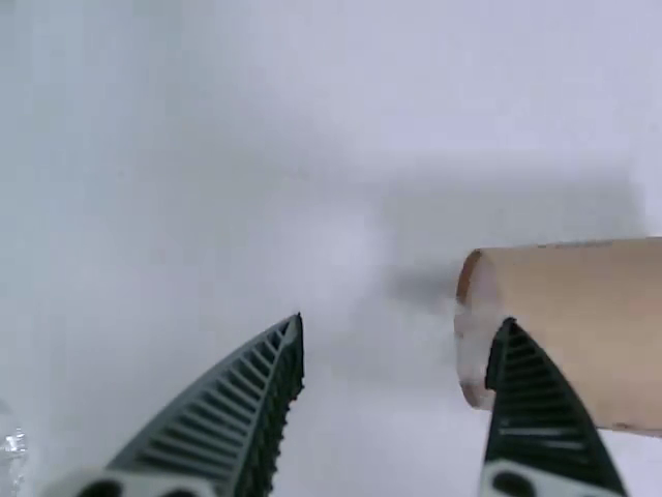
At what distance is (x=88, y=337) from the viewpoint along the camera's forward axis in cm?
27.0

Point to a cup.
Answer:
[590,311]

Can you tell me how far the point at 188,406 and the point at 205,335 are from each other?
0.164 m

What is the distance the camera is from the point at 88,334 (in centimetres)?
27.0

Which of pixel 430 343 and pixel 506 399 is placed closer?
pixel 506 399

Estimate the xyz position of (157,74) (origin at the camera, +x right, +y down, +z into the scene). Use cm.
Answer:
(-9.4, -9.5, 25.6)

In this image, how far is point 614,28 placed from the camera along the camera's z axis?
7.66 inches

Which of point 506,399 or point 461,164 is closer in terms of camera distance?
point 506,399

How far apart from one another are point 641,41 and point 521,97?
0.050 metres

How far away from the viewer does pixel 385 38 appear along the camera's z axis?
0.727 ft

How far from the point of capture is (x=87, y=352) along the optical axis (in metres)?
0.270

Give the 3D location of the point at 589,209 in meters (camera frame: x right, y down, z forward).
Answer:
(0.110, -0.016, 0.199)

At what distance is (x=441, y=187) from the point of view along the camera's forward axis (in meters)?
0.216

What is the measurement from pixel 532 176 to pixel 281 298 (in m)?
0.131

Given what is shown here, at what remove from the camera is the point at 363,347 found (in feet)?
0.743

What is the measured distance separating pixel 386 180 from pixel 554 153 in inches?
2.89

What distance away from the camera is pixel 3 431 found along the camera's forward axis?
283mm
